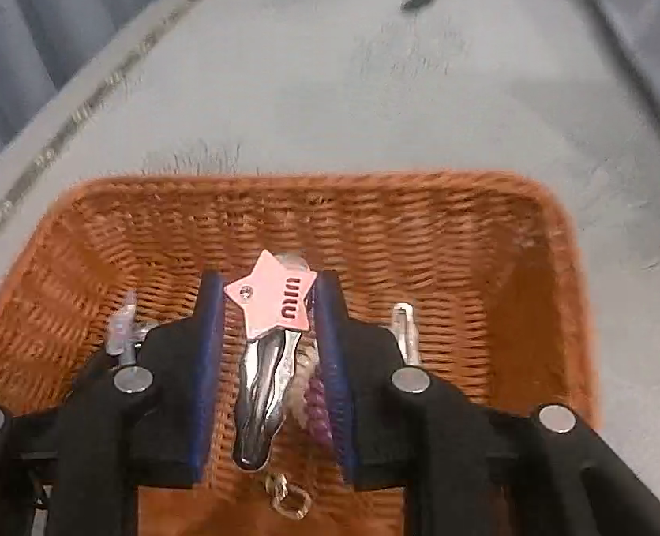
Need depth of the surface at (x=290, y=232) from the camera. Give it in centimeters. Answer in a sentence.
In camera coordinates, the surface at (x=290, y=232) has a depth of 26.5cm.

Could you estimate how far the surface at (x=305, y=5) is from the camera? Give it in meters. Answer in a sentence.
The estimated depth of the surface at (x=305, y=5) from the camera is 0.604m.

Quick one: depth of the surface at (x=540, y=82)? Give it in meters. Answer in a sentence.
The distance between the lens and the surface at (x=540, y=82) is 0.405m.

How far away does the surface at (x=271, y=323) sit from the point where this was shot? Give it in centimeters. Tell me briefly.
The surface at (x=271, y=323) lies at roughly 11.9cm from the camera.

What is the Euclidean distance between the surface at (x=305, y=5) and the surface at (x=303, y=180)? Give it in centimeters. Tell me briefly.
The surface at (x=305, y=5) and the surface at (x=303, y=180) are 47.3cm apart.

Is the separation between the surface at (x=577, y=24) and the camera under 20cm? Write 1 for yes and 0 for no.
0

